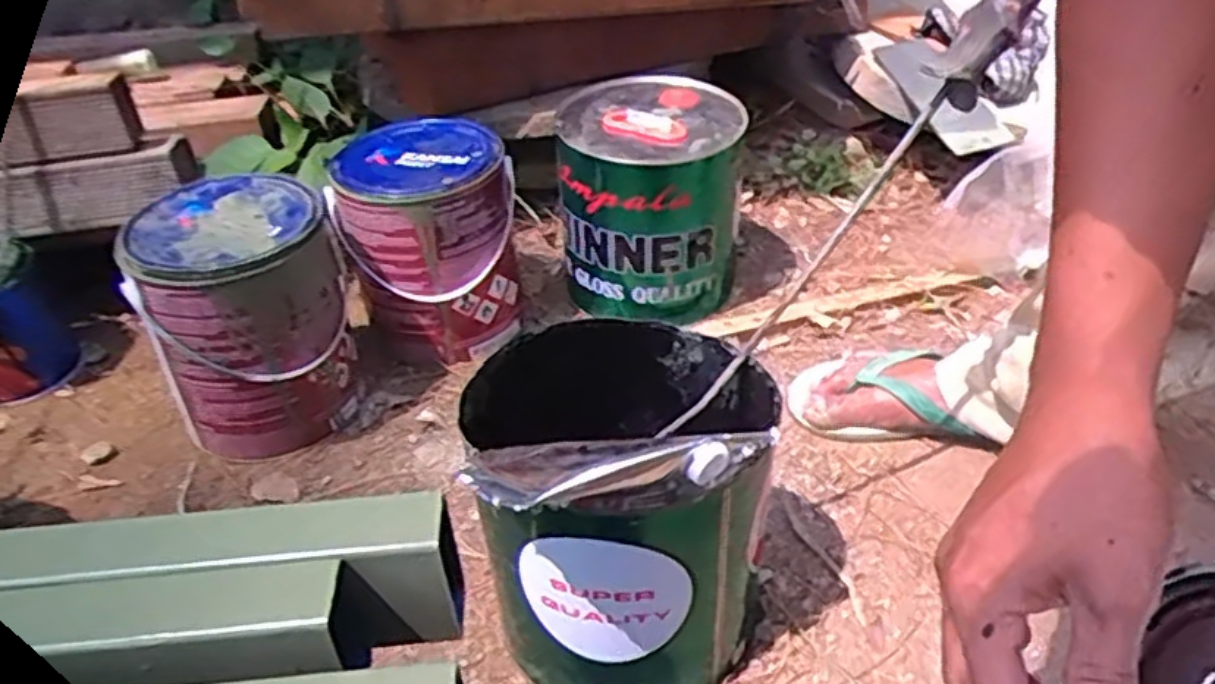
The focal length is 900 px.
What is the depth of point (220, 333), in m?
0.733
